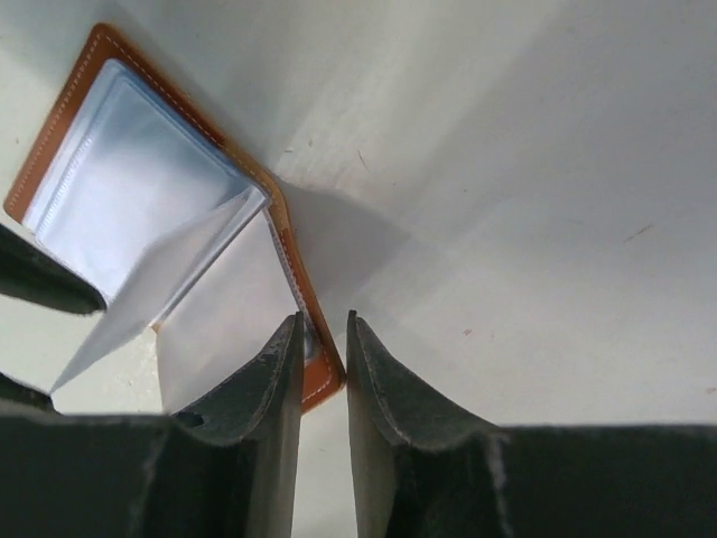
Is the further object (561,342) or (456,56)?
(561,342)

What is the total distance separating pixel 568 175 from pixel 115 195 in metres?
0.17

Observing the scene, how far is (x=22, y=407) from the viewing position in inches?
4.54

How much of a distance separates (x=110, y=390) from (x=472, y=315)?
20.5 centimetres

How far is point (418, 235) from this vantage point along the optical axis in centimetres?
17.5

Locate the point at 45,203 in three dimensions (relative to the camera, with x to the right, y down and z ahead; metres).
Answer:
(-0.136, -0.029, 0.201)

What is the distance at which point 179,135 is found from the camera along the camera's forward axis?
172 mm

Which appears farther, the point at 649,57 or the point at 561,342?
the point at 561,342

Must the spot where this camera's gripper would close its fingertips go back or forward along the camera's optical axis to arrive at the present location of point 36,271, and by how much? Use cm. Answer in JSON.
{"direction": "back", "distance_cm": 2.4}

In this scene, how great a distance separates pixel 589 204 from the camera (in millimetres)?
156

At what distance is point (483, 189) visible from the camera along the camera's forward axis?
16.1 centimetres

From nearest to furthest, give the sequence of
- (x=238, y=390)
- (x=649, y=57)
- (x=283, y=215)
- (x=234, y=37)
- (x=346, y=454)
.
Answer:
(x=238, y=390), (x=649, y=57), (x=234, y=37), (x=283, y=215), (x=346, y=454)

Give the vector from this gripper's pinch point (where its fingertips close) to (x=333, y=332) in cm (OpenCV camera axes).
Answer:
(0.0, 1.0, 5.6)

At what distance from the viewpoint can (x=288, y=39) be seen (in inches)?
5.95

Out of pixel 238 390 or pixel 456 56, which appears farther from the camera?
pixel 456 56

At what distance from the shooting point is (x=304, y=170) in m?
0.17

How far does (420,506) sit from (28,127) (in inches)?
8.44

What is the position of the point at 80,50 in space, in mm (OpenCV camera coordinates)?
(-101, -79, 168)

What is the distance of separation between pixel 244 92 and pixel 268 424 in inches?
5.01

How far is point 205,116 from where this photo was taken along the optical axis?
170mm

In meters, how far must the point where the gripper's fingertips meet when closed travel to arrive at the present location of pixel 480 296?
0.06

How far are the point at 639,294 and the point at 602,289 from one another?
11 millimetres

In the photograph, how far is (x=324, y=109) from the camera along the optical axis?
16.0 cm

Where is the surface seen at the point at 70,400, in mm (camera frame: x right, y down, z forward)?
(-174, 79, 278)

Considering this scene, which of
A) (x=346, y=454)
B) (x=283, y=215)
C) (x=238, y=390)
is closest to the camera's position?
(x=238, y=390)

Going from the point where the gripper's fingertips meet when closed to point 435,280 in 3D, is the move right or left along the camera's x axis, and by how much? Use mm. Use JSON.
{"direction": "right", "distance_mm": 39}
